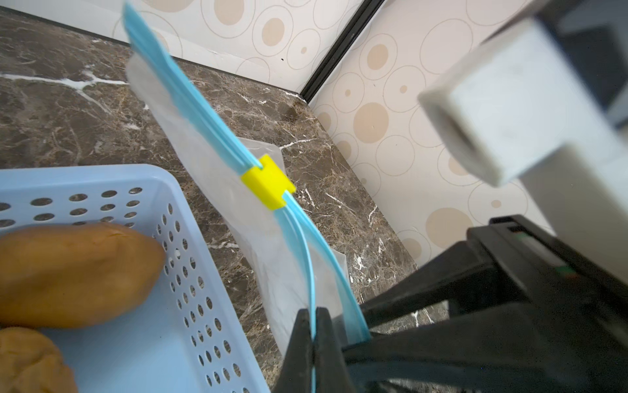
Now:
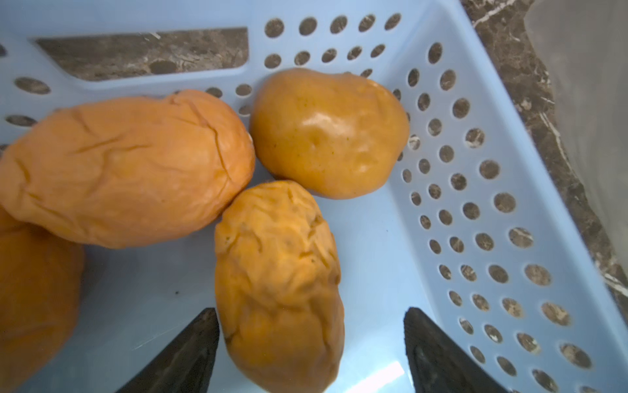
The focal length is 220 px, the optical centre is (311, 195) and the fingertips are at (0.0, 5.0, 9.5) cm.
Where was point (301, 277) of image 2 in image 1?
out of view
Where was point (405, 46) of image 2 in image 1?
[154, 201]
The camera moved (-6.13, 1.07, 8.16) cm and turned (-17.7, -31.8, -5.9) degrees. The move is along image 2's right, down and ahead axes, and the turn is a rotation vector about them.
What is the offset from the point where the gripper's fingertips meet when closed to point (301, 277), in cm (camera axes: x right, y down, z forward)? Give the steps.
Same point in image 1: out of view, so can't triangulate
Estimated depth ≈ 8.2 cm
Right of the camera ≈ -0.4 cm
Down from the camera ≈ 2.8 cm
From the fingertips = (right, down, depth) - fingertips = (-0.4, 2.8, 8.2) - (0.0, 5.0, 9.5) = (-0.4, -2.2, -1.3) cm
Between the fingers? no
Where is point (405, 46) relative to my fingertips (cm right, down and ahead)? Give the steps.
Same point in image 1: (154, 201)
Lens distortion: small
Corrected for the turn = (154, 201) rotated by (17.7, 31.8, 5.9) degrees = (298, 127)
Disparity in x = 298 - 405 = -107 px
Pixels from centre = 298 - 311 = -13 px
Depth = (focal length × move right - pixels from centre × move ahead) / disparity = (220 × (-6.13) - (-13) × 8.16) / (-107) = (-1348.6 - (-106.08)) / (-107) = -1242.52 / (-107) = 11.6 cm
Right of the camera ≈ 4.9 cm
Down from the camera ≈ -7.4 cm
From the fingertips = (right, down, depth) - fingertips = (4.9, -7.4, 11.6) - (0.0, 5.0, 9.5) = (4.9, -12.4, 2.1) cm
Between the fingers? no
